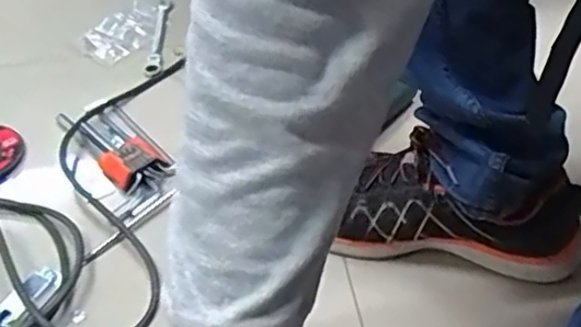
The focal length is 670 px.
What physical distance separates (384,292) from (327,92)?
0.377 meters

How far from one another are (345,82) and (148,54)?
612mm

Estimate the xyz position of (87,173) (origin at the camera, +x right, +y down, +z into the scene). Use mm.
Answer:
(-223, 11, 776)

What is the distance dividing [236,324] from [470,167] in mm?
297

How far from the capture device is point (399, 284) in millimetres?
642

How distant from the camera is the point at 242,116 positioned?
30.0 cm

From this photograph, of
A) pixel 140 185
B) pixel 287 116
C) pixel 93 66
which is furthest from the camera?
pixel 93 66

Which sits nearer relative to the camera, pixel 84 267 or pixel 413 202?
pixel 413 202

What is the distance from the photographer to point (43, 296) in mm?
635

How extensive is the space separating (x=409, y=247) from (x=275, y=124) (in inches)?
14.00

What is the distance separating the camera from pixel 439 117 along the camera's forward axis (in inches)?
20.87

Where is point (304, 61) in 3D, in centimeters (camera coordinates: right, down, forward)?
(0.7, -4.5, 30.0)

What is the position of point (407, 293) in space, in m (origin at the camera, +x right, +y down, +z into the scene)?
(0.113, 0.125, 0.641)

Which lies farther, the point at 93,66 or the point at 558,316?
the point at 93,66

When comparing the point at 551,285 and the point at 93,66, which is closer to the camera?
the point at 551,285

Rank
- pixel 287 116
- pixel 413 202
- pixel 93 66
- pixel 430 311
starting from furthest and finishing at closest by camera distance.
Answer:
pixel 93 66 → pixel 430 311 → pixel 413 202 → pixel 287 116

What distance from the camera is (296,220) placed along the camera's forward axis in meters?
0.317

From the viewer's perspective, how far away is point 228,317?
12.32 inches

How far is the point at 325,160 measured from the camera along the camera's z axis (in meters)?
0.318

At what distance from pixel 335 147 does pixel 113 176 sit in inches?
18.48

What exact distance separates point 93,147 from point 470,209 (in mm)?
441

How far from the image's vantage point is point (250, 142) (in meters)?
0.308

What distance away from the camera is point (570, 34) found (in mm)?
429
